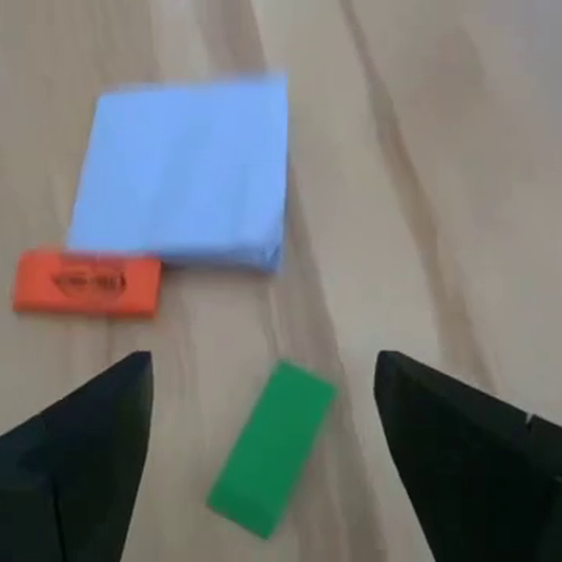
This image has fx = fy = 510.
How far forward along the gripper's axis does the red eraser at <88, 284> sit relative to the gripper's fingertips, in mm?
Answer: ~61 mm
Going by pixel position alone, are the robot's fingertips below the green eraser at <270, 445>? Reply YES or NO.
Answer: NO
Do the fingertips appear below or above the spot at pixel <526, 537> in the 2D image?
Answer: above
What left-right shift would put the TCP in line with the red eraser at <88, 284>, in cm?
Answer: left 5.3 cm
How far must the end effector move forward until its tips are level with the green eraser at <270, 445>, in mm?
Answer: ~26 mm
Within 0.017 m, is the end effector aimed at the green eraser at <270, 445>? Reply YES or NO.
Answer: NO
